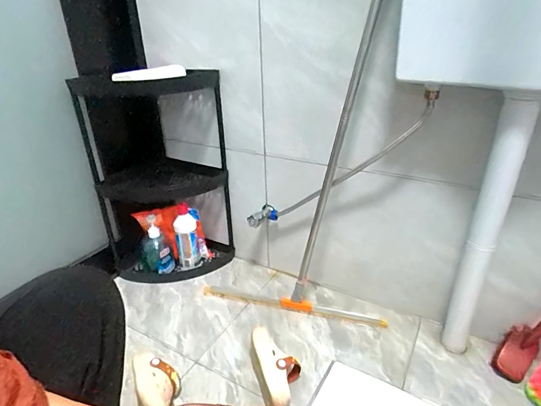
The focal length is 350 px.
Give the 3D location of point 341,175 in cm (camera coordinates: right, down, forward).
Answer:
(16.5, -6.4, 82.3)

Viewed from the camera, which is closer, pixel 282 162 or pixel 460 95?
pixel 460 95

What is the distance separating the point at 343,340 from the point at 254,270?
34.9cm

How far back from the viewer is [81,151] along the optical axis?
0.886 m

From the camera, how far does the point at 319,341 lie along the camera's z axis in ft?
2.652

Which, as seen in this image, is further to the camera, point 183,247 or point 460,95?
point 183,247

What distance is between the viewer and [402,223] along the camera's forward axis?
0.820m

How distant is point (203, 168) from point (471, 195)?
2.254ft

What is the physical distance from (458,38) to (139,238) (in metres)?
0.930

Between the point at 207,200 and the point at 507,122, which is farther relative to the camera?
the point at 207,200

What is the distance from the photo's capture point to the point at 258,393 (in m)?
0.712

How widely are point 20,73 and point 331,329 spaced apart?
0.936 meters

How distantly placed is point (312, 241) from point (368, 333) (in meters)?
0.256

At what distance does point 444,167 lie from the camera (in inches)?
27.19

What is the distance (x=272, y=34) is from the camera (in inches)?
31.07

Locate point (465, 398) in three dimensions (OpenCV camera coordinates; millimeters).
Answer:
(366, 368, 663)

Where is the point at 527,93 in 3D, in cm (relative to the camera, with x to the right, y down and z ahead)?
(37.7, -16.1, 51.8)

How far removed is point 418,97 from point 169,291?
0.787 meters

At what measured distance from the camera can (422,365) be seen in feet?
2.430

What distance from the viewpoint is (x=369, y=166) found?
77.3 centimetres

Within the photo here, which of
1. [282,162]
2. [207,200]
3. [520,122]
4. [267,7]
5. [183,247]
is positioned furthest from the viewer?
[207,200]

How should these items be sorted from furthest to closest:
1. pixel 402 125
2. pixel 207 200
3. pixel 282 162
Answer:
1. pixel 207 200
2. pixel 282 162
3. pixel 402 125

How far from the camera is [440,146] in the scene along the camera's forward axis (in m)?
0.663
